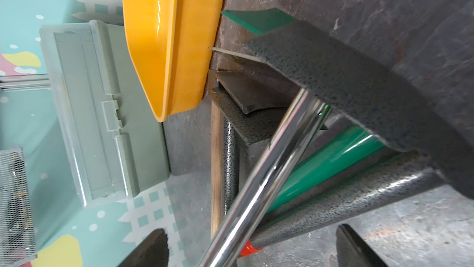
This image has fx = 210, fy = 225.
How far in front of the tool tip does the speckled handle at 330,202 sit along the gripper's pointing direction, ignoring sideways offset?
~5.2 cm
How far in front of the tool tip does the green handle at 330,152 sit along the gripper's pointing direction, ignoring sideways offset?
~7.1 cm
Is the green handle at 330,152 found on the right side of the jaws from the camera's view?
yes
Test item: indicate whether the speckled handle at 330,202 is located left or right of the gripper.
right
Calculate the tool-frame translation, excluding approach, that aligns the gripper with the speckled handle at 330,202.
right 5.7 cm, down 2.9 cm
